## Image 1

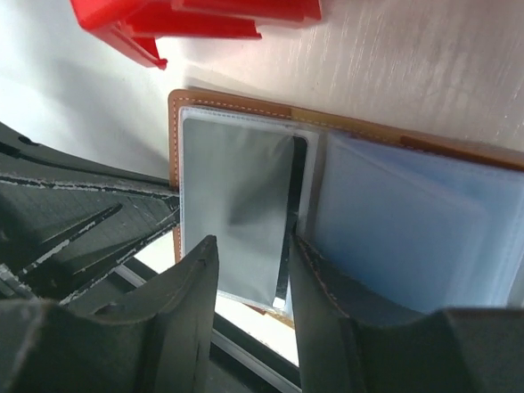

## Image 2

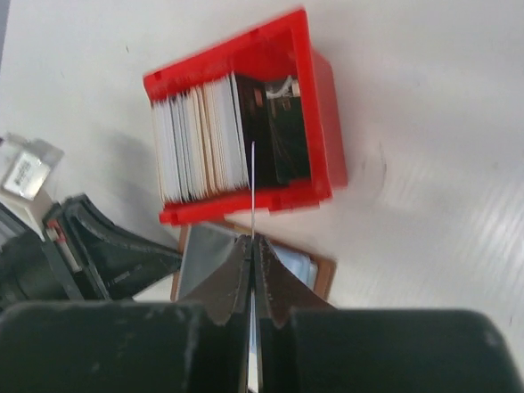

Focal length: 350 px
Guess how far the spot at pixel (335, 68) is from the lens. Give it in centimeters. 27.7 cm.
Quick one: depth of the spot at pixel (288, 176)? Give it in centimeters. 27.4 cm.
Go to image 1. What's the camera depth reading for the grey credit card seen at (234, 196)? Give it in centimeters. 15.4 cm.
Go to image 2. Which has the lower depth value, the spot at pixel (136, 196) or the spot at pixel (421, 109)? The spot at pixel (421, 109).
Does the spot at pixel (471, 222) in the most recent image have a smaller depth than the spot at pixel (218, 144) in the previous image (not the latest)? No.
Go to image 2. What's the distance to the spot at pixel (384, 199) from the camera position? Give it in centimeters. 26.2 cm.
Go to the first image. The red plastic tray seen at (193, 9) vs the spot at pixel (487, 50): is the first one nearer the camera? Yes.
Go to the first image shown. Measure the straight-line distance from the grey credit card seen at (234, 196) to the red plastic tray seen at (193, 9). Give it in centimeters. 9.8 cm.
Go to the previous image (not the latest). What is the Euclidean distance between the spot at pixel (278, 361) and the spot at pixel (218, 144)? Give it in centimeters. 12.0 cm.
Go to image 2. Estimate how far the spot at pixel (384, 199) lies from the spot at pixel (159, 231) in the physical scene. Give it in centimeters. 23.9 cm.
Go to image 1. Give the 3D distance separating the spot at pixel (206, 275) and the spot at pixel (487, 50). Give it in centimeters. 10.5 cm.
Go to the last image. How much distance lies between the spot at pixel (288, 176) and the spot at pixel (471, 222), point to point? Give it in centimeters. 13.1 cm.
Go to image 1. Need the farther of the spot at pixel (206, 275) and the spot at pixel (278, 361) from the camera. The spot at pixel (278, 361).
